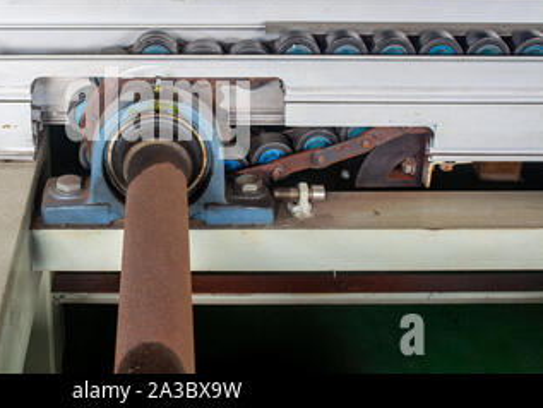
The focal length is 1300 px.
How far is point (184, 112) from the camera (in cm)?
114.2
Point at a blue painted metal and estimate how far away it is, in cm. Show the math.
Pixel: (115, 206)
Opposite edges: (43, 204), (273, 208)
Size in the image = √((273 - 43)² + (208 - 204)²) = 230 px
Real size ≈ 20.8 cm
Distance = focal length × real size / size in the image = 1300 × 20.8 / 230 = 117.6 cm
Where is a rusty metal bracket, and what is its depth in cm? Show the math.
Pixel: (331, 153)
Opposite edges: (237, 172), (429, 129)
Size in the image = √((429 - 237)² + (172 - 129)²) = 197 px
Real size ≈ 18.7 cm
Distance = focal length × real size / size in the image = 1300 × 18.7 / 197 = 123.4 cm
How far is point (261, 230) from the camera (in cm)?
117.7
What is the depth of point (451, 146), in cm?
121.3
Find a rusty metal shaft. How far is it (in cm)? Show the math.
Pixel: (156, 275)
Opposite edges: (155, 372), (158, 155)
Size in the image = √((158 - 155)² + (372 - 155)²) = 217 px
Real size ≈ 15.3 cm
Distance = focal length × real size / size in the image = 1300 × 15.3 / 217 = 91.7 cm
